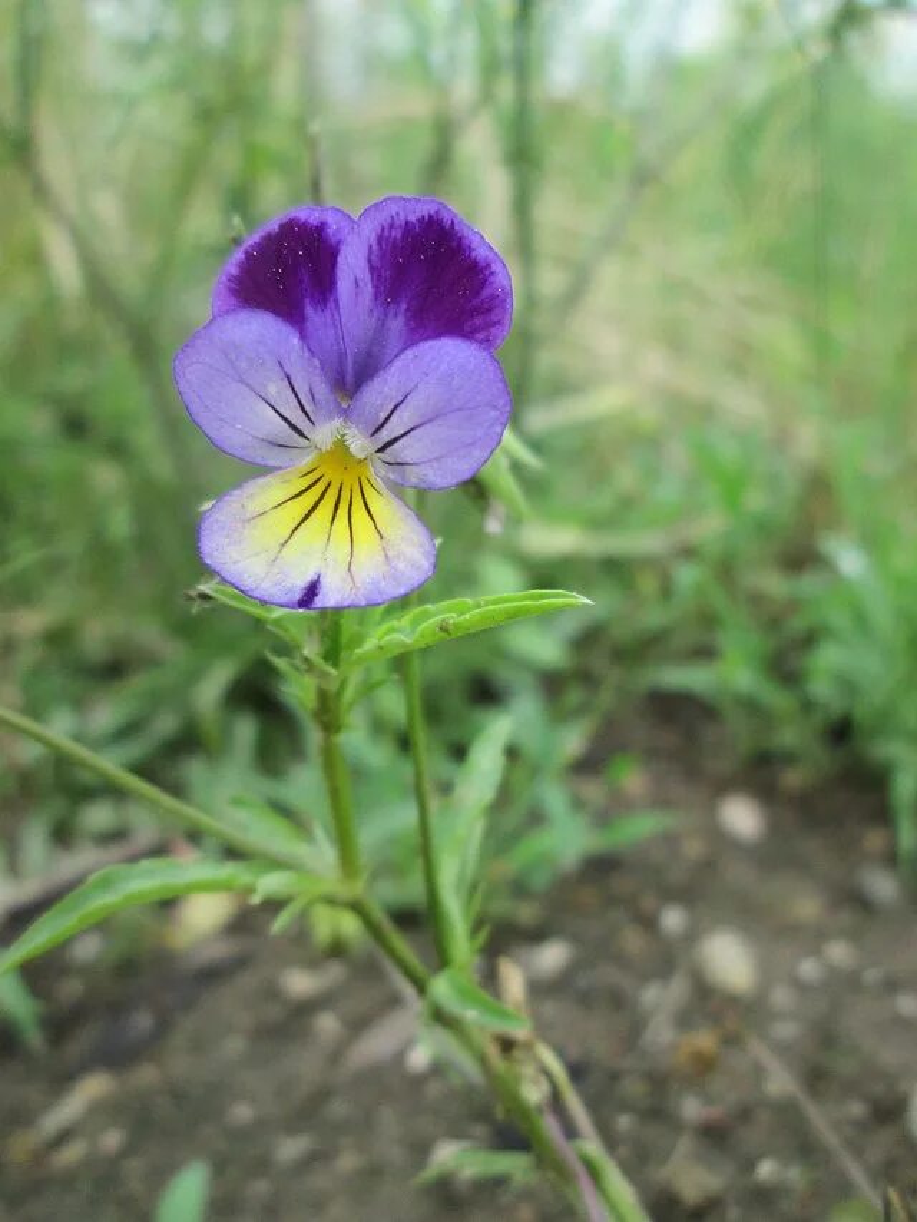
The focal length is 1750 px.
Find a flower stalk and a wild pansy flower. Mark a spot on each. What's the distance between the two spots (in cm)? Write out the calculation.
Flower stalk: at (424, 804), depth: about 11.7 cm
Wild pansy flower: at (347, 394), depth: about 10.9 cm
Offset in the image plane: about 2.7 cm
Depth offset = 11.7 - 10.9 = 0.8 cm
Straight-line distance = sqrt(offset in the image plane^2 + depth offset^2) = sqrt(2.7^2 + 0.8^2) = 2.8 cm
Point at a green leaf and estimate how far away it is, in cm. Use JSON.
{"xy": [457, 622], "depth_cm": 10.2}
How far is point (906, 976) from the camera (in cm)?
16.2
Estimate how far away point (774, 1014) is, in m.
0.159
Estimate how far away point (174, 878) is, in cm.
11.4
